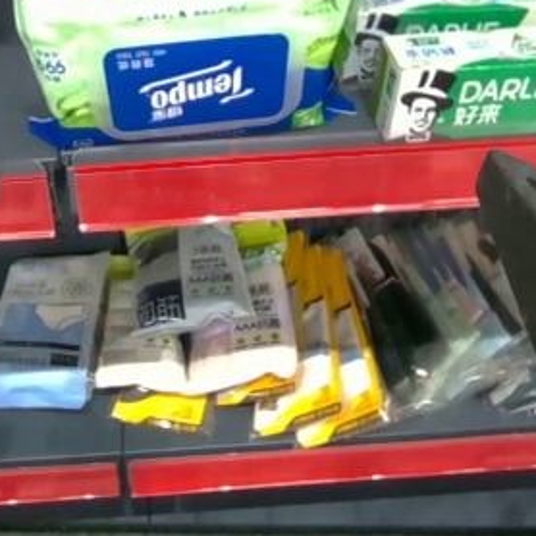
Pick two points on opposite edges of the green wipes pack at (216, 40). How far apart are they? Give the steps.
Actual size ~ 17.4 cm
Opposite edges: (34, 61), (352, 26)
Apparent size = sqrt((352 - 34)**2 + (61 - 26)**2) = 320 px
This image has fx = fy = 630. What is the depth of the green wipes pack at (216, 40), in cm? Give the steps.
Distance = focal length * actual size / apparent size = 630 * 17.4 / 320 = 34.3 cm
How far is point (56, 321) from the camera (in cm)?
75.9
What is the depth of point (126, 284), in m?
0.793
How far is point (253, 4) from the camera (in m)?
0.320
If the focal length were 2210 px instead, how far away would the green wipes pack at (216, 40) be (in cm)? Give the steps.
Distance = focal length * actual size / apparent size = 2210 * 17.4 / 320 = 120.2 cm
